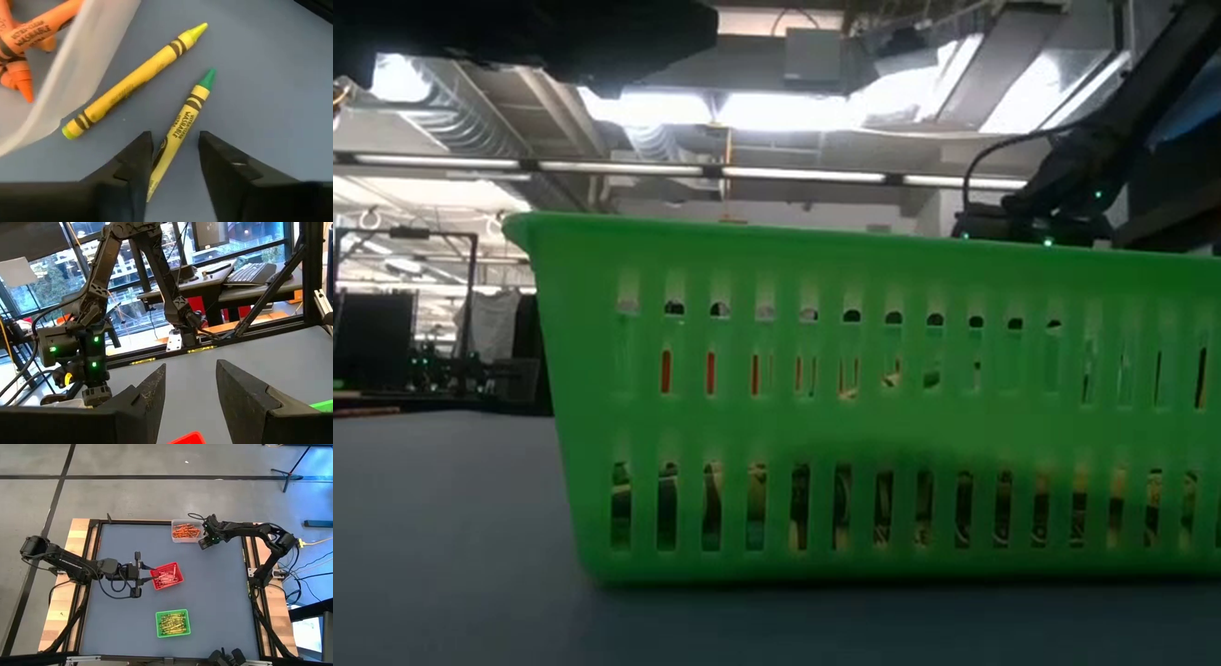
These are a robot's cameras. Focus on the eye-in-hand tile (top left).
> In 3D, how far are the fingertips from the green-tipped crayon at x=183, y=126? Roughly is fine.
13 mm
> In 3D, how far are the fingertips from the yellow crayon at x=134, y=80?
(a) 22 mm
(b) 12 mm
(c) 7 mm
(d) 41 mm
d
